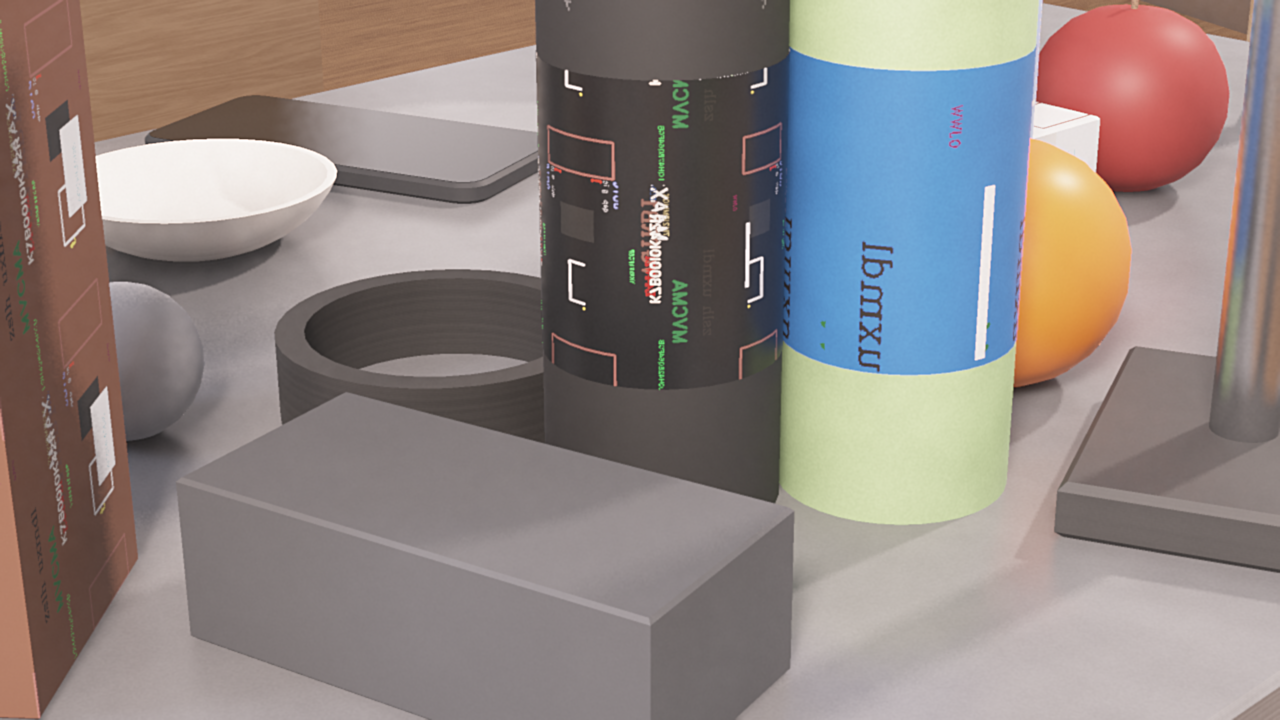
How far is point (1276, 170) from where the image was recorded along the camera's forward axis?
1.647ft

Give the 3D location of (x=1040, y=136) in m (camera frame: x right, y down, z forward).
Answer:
(0.135, -0.075, 0.706)

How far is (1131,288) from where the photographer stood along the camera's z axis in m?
0.677

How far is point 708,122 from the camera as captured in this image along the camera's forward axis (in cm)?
47.5

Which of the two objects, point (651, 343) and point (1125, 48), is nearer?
point (651, 343)

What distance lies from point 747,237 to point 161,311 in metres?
0.165

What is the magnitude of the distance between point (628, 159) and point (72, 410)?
0.442 feet

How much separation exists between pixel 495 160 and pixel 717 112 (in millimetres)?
319

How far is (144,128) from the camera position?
2454 mm

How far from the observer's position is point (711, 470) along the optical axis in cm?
50.8

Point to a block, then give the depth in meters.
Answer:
(485,572), 0.414 meters

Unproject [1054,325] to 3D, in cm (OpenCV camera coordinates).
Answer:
(11.2, -0.9, 56.7)

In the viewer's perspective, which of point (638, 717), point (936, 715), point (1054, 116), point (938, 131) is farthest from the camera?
point (1054, 116)

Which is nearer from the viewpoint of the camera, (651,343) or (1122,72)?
(651,343)

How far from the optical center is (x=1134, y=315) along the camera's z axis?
2.148ft

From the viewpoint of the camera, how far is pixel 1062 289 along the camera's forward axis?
1.848ft

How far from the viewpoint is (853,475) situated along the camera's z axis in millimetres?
518

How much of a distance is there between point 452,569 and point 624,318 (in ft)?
0.317
